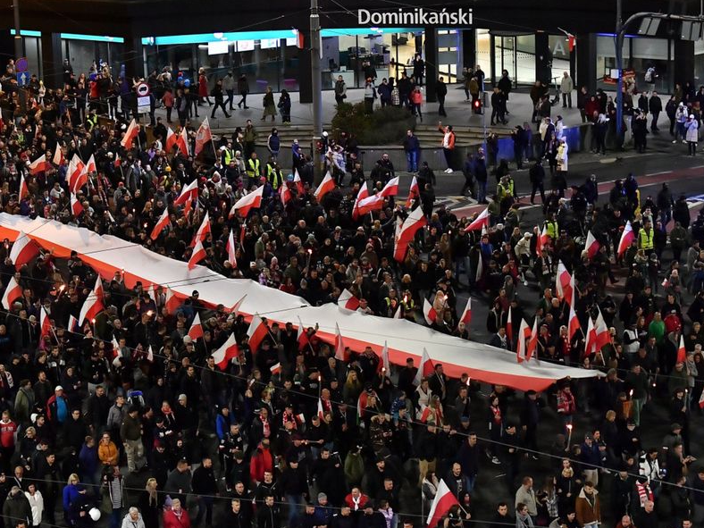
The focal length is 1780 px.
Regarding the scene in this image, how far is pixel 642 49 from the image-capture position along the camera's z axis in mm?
68810

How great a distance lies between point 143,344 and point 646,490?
10.5 metres

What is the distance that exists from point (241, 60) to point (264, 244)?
3321cm

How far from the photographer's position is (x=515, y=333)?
34.1 meters

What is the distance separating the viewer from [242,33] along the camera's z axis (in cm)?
6930

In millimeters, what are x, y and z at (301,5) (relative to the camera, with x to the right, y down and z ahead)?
(-1929, -9854, 68199)

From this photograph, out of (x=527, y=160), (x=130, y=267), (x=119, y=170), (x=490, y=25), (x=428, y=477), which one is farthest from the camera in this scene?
(x=490, y=25)

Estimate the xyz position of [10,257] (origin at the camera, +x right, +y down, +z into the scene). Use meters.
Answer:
(-7.45, -0.14, 38.71)

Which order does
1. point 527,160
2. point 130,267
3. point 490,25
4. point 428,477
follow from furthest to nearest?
1. point 490,25
2. point 527,160
3. point 130,267
4. point 428,477

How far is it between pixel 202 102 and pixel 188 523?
134 feet

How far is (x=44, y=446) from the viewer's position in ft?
93.0

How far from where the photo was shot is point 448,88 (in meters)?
70.6

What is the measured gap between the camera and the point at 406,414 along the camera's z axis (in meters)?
30.1

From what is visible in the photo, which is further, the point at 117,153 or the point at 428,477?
the point at 117,153

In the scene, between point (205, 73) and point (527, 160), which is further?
point (205, 73)

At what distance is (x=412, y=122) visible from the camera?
2310 inches

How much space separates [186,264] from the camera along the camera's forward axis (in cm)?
3776

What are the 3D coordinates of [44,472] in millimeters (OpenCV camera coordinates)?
(-4920, 3328, 28334)

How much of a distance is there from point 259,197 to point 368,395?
12.1 metres

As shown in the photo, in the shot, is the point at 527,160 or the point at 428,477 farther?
the point at 527,160

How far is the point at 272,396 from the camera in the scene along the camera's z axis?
30.3 metres

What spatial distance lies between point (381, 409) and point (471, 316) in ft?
23.4

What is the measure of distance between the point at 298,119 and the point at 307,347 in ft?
110
